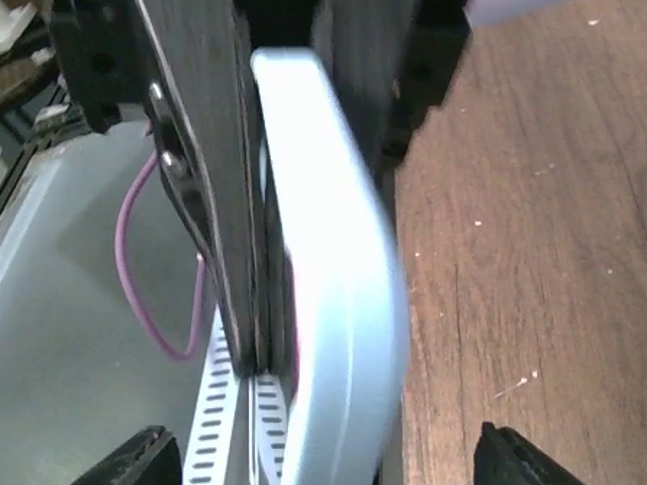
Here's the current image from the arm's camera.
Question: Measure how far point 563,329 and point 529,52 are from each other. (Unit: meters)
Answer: 0.313

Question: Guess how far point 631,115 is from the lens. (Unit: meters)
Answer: 0.468

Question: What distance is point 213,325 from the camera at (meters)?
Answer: 0.505

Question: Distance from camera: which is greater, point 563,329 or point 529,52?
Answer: point 529,52

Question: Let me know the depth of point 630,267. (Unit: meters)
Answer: 0.388

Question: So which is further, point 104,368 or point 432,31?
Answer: point 104,368

